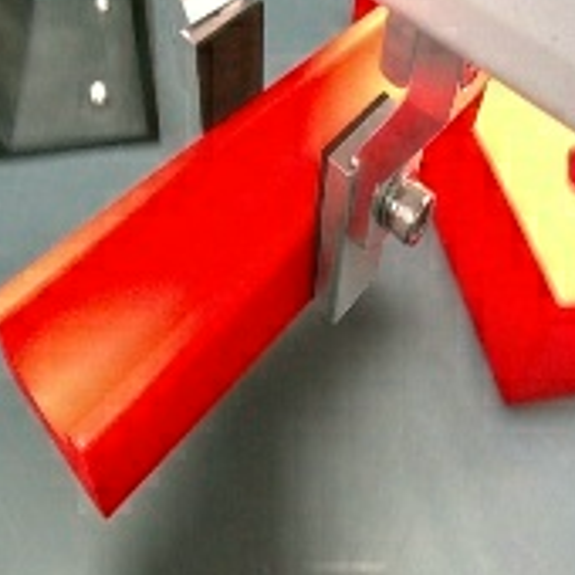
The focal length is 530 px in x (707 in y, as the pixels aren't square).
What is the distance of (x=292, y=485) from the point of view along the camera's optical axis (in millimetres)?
192

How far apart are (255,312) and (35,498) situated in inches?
4.36

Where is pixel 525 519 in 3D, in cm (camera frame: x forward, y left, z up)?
(19.1, -8.6, -6.3)

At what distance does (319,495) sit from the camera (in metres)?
0.191

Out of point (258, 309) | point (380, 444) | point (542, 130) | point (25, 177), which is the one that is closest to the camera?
point (258, 309)

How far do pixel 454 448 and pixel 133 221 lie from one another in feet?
0.462

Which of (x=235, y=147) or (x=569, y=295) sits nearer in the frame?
(x=235, y=147)

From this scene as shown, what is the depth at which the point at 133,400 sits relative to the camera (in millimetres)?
108

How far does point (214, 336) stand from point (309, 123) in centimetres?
6.0

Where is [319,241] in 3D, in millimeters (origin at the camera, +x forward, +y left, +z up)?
(139, -8, 9)

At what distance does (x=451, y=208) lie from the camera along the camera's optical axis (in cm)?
24.6

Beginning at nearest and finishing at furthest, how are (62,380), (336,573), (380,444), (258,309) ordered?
(62,380) < (258,309) < (336,573) < (380,444)

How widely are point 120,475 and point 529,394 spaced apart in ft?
0.540

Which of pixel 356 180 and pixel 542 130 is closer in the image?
pixel 356 180

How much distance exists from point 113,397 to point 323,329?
133 mm

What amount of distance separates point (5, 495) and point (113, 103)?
0.170 m

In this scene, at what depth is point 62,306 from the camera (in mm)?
113

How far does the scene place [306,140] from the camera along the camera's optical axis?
0.152 m

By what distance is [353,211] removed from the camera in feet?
0.409

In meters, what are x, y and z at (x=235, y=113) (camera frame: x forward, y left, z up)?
(0.152, 0.015, 0.037)

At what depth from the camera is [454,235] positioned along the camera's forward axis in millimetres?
245

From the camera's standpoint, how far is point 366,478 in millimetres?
195

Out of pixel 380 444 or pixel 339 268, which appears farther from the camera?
pixel 380 444
